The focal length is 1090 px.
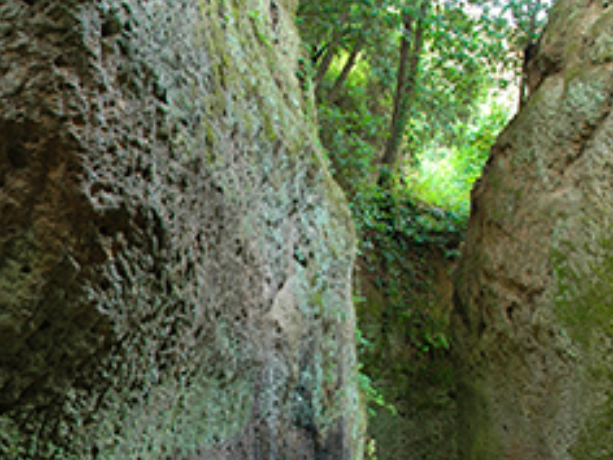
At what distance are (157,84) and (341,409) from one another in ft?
20.6

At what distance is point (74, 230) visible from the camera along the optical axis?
6606mm

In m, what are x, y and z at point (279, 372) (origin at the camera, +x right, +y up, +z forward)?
(-0.29, -1.38, 10.70)

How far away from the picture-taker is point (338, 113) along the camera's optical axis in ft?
66.7

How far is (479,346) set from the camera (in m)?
16.2

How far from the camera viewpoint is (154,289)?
739cm

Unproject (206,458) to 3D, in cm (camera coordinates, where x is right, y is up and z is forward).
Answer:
(-83, -189, 898)

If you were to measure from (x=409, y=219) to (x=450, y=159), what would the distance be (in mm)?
11704

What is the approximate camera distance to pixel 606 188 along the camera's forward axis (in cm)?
1503

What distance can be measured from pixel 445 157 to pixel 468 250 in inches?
551

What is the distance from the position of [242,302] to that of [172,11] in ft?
9.65

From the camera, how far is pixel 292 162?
11540 mm

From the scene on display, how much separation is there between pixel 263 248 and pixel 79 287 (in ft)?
11.8

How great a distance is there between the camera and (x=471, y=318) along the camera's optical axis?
16.6 metres

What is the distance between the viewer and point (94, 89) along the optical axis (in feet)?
21.6

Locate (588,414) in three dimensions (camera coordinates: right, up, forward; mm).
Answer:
(3283, -2257, 14238)

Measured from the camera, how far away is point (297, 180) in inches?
461
